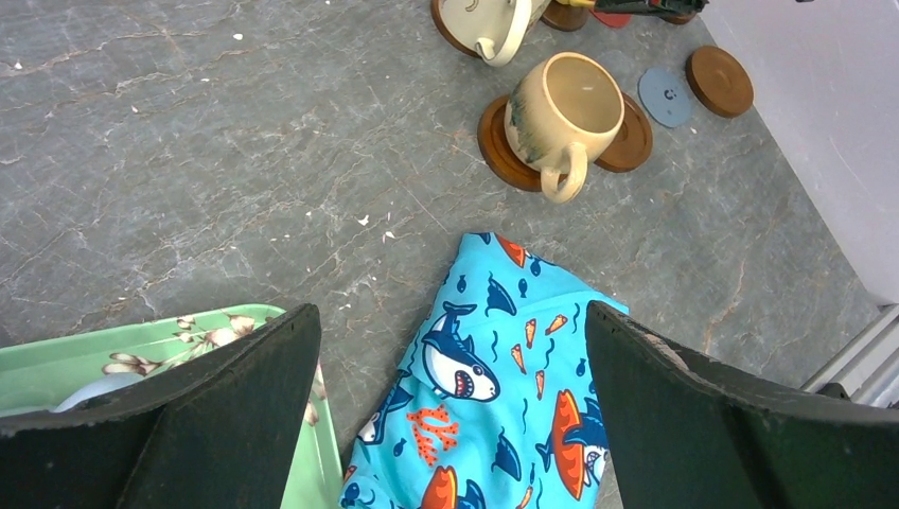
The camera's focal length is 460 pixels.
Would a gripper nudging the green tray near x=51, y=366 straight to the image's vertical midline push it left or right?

right

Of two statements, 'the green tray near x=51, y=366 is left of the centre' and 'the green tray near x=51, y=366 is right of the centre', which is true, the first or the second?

the first

